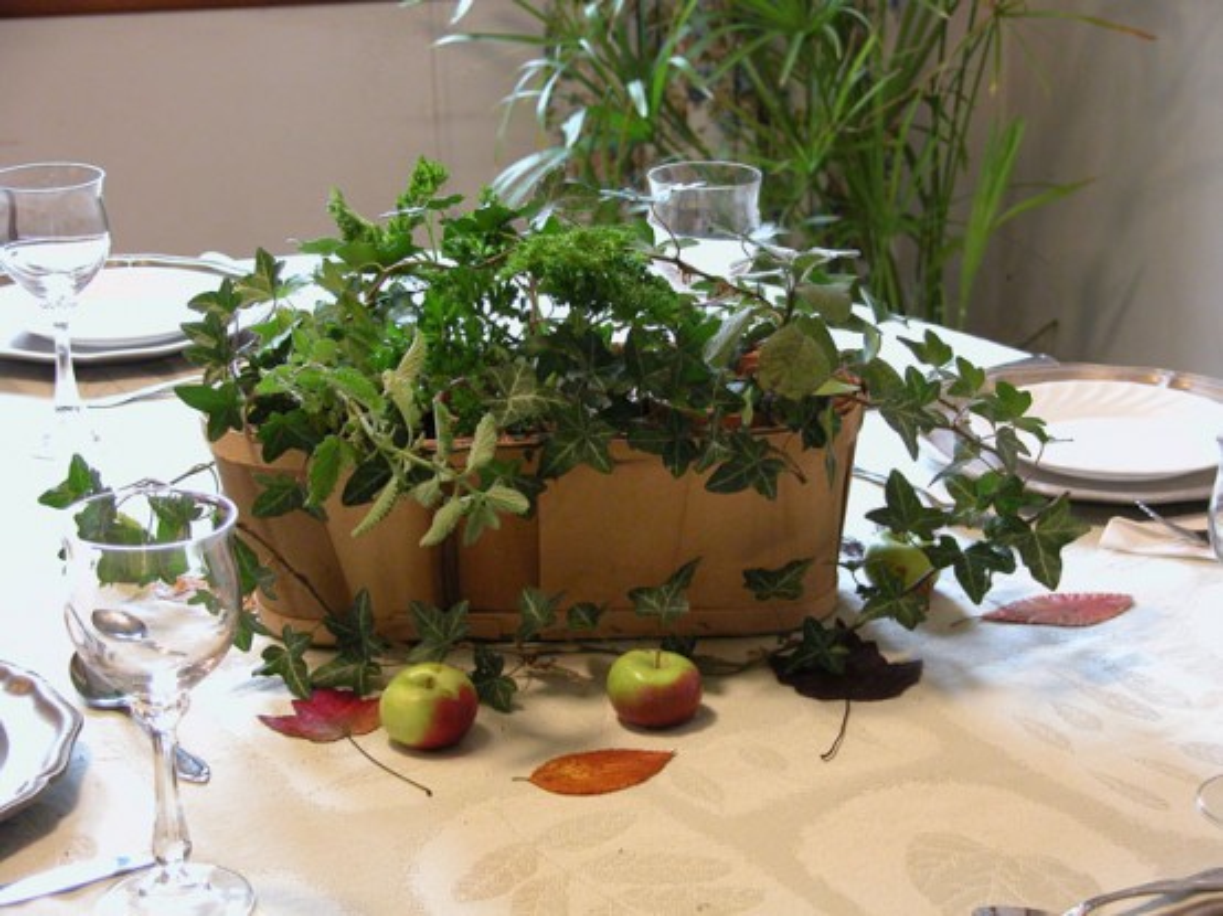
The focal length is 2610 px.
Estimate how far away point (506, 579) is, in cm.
175.2
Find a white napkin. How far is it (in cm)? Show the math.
Position in the image: (1153, 539)
Endpoints: (1102, 535), (1213, 550)
Size in the image = sqrt((1213 - 1102)^2 + (550 - 535)^2) = 112 px
Real size: about 8.1 cm
Depth = focal length * real size / size in the image = 2610 * 8.1 / 112 = 188.8 cm
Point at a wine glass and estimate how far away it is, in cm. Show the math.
Position in the image: (705, 215)
Endpoints: (676, 164), (738, 270)
Size in the image = sqrt((738 - 676)^2 + (270 - 164)^2) = 123 px
Real size: about 9.3 cm
Depth = focal length * real size / size in the image = 2610 * 9.3 / 123 = 197.3 cm
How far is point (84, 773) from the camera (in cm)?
162.0
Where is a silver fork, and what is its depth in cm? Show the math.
Position in the image: (137, 393)
Endpoints: (87, 407), (197, 378)
Size in the image = sqrt((197 - 87)^2 + (407 - 378)^2) = 114 px
Real size: about 9.9 cm
Depth = focal length * real size / size in the image = 2610 * 9.9 / 114 = 226.7 cm
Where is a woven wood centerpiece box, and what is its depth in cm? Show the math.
Position in the image: (561, 548)
Endpoints: (261, 557), (839, 539)
Size in the image = sqrt((839 - 261)^2 + (557 - 539)^2) = 578 px
Real size: about 38.6 cm
Depth = focal length * real size / size in the image = 2610 * 38.6 / 578 = 174.3 cm
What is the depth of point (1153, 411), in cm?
209.2
